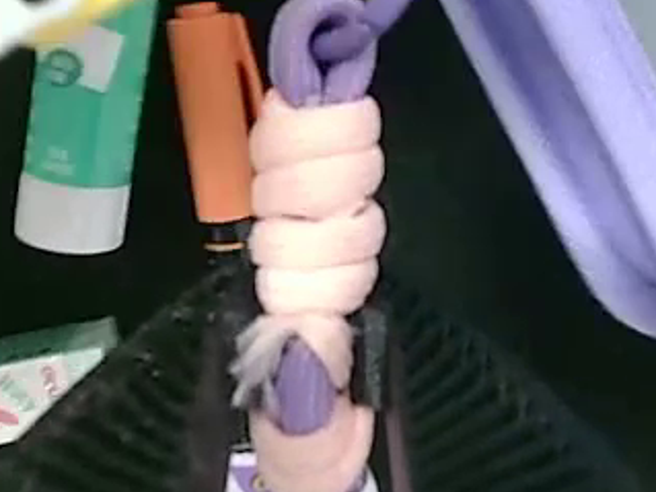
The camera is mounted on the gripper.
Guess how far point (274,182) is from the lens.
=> about 117 mm
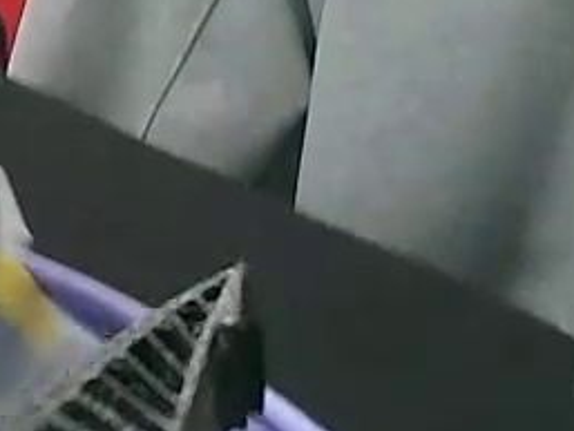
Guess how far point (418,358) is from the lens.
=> about 443 mm
